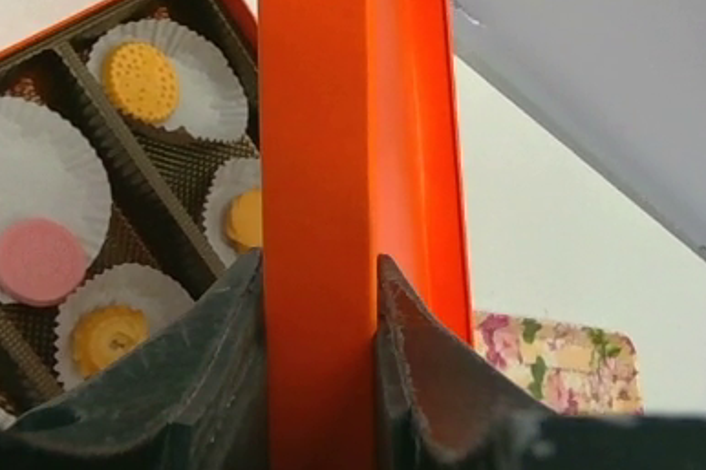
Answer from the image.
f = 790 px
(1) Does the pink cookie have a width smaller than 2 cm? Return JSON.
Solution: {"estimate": false}
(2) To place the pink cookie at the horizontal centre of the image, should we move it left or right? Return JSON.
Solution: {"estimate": "right"}
